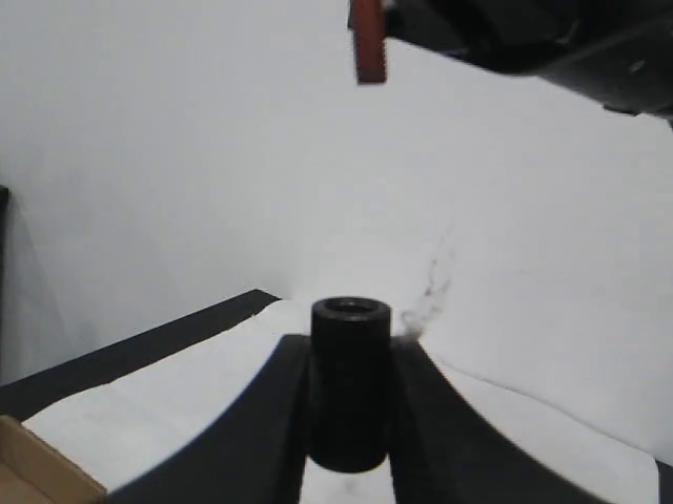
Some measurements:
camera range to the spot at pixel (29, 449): 0.456 m
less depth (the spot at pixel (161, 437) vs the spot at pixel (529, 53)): The spot at pixel (529, 53)
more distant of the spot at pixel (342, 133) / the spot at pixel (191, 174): The spot at pixel (191, 174)
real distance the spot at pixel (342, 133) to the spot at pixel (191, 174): 0.333 m
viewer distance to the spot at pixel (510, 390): 0.760 m
